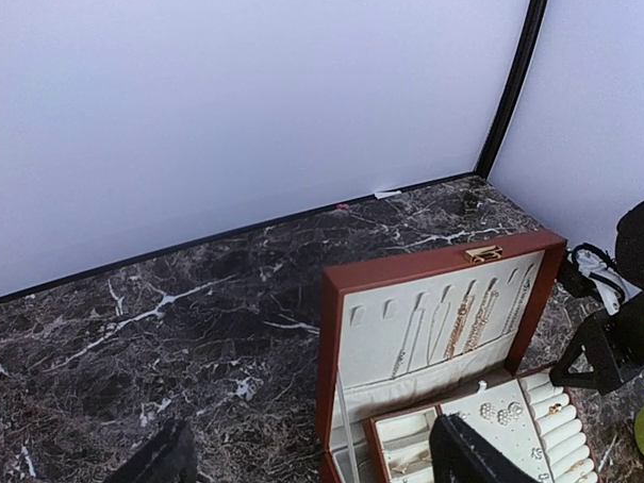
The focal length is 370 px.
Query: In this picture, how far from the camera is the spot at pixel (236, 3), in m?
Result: 0.370
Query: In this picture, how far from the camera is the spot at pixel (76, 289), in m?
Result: 0.428
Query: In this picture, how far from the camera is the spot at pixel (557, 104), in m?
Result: 0.672
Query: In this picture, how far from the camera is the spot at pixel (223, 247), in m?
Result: 0.537
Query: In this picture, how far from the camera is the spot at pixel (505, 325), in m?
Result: 0.326
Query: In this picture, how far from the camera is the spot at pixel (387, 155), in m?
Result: 0.682
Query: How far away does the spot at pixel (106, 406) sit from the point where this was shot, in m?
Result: 0.321
